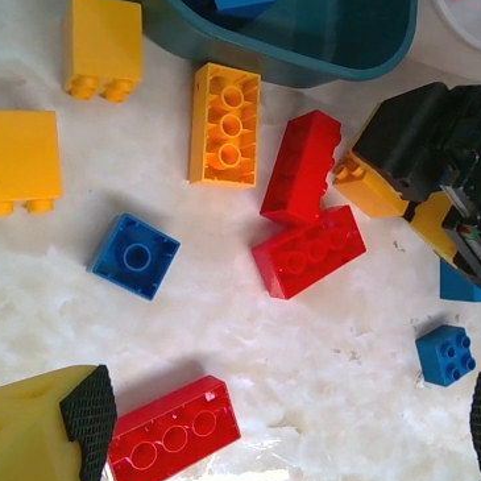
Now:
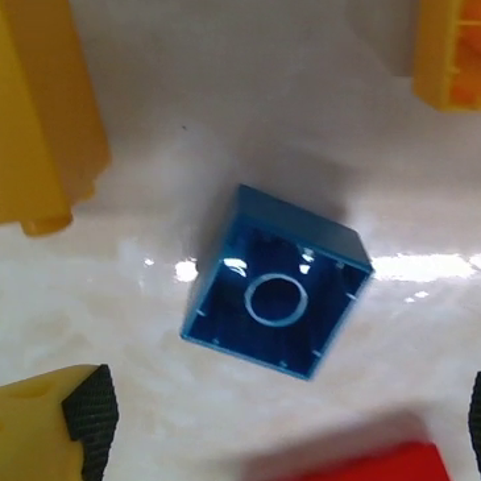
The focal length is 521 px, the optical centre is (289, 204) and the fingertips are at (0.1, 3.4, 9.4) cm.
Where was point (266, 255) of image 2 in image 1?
[133, 237]
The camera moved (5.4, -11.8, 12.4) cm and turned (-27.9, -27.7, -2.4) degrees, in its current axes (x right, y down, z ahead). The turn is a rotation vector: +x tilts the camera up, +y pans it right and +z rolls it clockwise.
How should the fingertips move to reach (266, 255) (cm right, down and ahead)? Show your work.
Same point in image 1: (133, 237)
Lens distortion: small
With the camera's turn undone = (133, 237) rotated by (27.9, 27.7, 2.4) degrees = (398, -36)
Disparity in y = -36 - 255 = -291 px
Pixels from centre = -36 - 204 = -240 px
Depth = (focal length * move down - pixels from centre * move ahead) / disparity = (521 * (-11.8) - (-240) * 12.4) / (-291) = (-6147.8 - (-2976)) / (-291) = -3171.8 / (-291) = 10.9 cm
Right of the camera = (x - centre x) * depth / focal length = (266 - 289) * 10.9 / 521 = -0.5 cm
Down from the camera = (y - centre y) * depth / focal length = (255 - 204) * 10.9 / 521 = 1.1 cm
From the fingertips = (right, down, depth) - fingertips = (-0.5, 1.1, 10.9) - (0.1, 3.4, 9.4) = (-0.6, -2.3, 1.5) cm
Would the fingertips close on that exact spot? no
